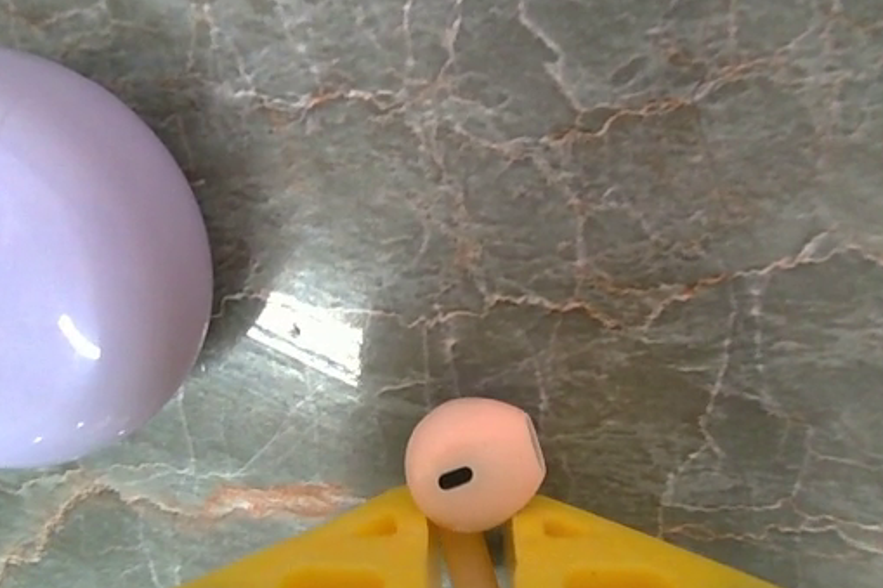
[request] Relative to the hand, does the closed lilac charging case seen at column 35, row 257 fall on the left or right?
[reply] Left, I think.
